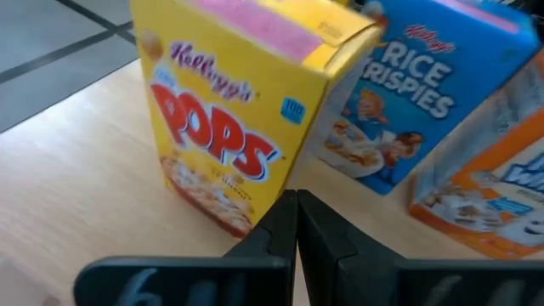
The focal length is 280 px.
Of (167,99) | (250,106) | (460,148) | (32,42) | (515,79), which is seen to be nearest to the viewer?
(250,106)

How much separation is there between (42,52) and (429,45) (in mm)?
1974

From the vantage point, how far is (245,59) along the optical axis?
0.251 feet

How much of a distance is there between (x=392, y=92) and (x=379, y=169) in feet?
0.188

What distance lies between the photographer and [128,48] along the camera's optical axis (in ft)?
5.477

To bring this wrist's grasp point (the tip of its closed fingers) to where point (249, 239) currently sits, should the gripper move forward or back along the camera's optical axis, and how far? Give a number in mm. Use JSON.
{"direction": "back", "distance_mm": 44}

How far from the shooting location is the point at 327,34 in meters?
0.076

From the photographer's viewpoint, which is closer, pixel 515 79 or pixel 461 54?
pixel 461 54

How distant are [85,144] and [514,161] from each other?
0.803ft

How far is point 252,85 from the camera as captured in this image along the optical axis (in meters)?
0.081

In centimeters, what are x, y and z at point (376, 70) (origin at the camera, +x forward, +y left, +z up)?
(14.5, -5.4, 4.5)

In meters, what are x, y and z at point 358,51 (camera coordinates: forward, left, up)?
(0.081, -0.025, 0.031)

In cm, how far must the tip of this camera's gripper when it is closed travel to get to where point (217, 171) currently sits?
3.9

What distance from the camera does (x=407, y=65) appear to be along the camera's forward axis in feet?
0.443

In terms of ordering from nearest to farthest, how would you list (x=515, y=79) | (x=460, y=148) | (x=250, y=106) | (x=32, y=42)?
(x=250, y=106)
(x=515, y=79)
(x=460, y=148)
(x=32, y=42)

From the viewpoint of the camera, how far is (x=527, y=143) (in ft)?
0.417

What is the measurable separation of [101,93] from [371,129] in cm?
19.5

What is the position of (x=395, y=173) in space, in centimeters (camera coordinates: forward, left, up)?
(17.9, -8.0, -1.2)

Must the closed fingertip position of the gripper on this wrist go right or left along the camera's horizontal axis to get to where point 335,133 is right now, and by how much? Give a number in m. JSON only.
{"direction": "right", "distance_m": 0.031}

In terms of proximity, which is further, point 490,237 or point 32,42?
point 32,42

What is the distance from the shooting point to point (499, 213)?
15.7 cm

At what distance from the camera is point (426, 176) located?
0.613 ft

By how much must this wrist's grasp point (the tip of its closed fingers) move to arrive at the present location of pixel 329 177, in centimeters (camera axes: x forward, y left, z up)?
(9.2, -3.0, 0.3)

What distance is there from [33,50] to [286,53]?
6.565 ft

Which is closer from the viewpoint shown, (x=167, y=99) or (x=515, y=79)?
(x=167, y=99)

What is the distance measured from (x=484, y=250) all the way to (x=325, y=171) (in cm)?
11.7

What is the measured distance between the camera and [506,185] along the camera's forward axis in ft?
0.474
